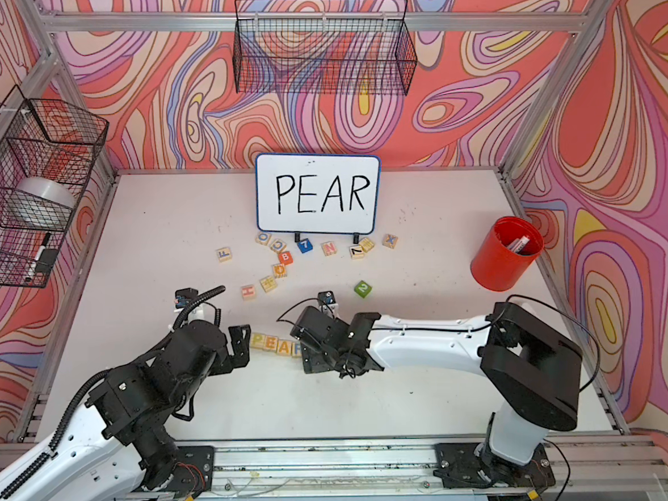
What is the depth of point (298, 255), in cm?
104.3
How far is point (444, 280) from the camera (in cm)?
100.1
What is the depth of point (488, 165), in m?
1.267
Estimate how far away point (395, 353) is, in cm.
57.4
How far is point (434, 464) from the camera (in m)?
0.767
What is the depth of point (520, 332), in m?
0.480
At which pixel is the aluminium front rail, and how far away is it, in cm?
(332, 471), 76.6 cm
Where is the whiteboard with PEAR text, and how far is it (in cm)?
(297, 193), 102.4 cm
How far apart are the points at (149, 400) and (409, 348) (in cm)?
34.2
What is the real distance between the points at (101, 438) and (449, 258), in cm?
84.2
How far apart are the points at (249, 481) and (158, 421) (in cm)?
30.8
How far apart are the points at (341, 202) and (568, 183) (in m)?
0.543
